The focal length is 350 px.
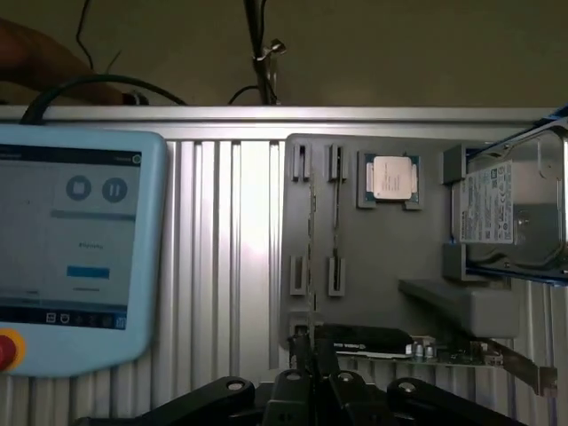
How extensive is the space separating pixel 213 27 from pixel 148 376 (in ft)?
4.175

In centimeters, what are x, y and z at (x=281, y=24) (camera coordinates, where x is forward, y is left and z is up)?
(127.0, 0.5, 70.6)

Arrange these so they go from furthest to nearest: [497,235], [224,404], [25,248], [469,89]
1. [469,89]
2. [25,248]
3. [497,235]
4. [224,404]

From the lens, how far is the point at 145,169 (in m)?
0.323

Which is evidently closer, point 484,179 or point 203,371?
point 484,179

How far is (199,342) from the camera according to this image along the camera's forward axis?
34.8 centimetres

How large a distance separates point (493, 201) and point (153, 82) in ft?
4.116

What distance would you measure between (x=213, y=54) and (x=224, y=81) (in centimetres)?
11.2

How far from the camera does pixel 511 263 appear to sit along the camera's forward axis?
0.256 meters

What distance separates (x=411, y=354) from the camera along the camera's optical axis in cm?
27.4

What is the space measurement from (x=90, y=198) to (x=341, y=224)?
9.50 inches

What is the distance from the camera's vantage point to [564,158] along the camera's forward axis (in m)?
0.210

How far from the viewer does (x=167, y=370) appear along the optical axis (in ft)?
1.135

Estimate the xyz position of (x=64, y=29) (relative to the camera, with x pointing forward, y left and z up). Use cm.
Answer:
(127.6, 80.9, 69.3)

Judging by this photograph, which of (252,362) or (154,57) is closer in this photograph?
(252,362)

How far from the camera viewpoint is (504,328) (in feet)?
0.686

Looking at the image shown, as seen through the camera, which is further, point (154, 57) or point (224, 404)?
point (154, 57)

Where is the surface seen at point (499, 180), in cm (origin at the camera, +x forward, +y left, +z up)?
(27.0, -16.9, 2.9)

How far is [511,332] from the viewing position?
20.9 centimetres

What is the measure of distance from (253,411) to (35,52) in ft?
3.202

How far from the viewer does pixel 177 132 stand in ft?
1.194

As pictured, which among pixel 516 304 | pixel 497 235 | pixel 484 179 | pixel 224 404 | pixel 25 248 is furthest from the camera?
pixel 25 248

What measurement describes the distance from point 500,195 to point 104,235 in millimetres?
341
